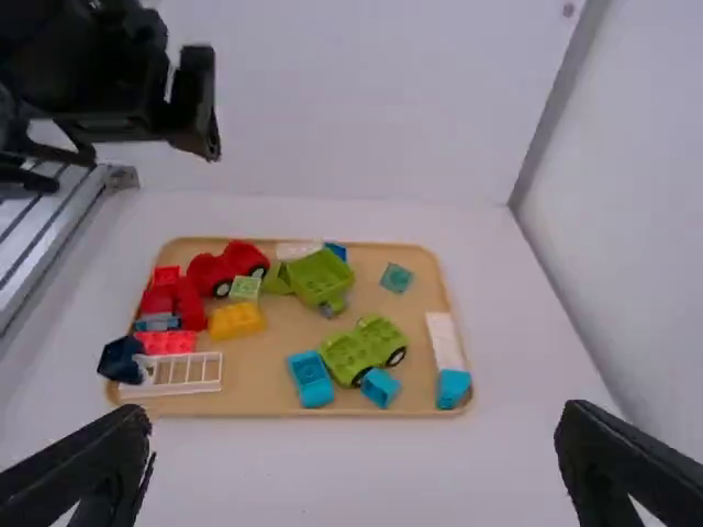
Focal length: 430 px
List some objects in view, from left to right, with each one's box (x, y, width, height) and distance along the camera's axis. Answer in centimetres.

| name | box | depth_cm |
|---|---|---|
| blue toy block | [97, 335, 48, 49] | 39.8 |
| white toy block | [119, 351, 104, 50] | 44.3 |
| wooden tray | [131, 237, 337, 180] | 45.3 |
| red toy block | [134, 330, 63, 25] | 46.3 |
| blue toy block | [134, 313, 47, 19] | 47.9 |
| red toy block | [152, 266, 28, 21] | 52.2 |
| red toy block | [176, 277, 32, 55] | 48.3 |
| red toy car | [187, 240, 83, 59] | 52.1 |
| yellow toy block | [209, 302, 57, 38] | 48.7 |
| teal toy block | [230, 276, 31, 27] | 51.7 |
| white toy block | [276, 240, 48, 21] | 59.4 |
| blue toy block | [287, 350, 47, 58] | 44.5 |
| green toy dump bed | [288, 248, 66, 58] | 52.1 |
| green toy car | [319, 315, 89, 73] | 47.7 |
| blue toy block | [360, 368, 41, 42] | 42.9 |
| blue toy block | [380, 262, 34, 32] | 57.1 |
| white toy block | [426, 312, 41, 59] | 51.8 |
| blue toy block | [436, 369, 35, 41] | 43.8 |

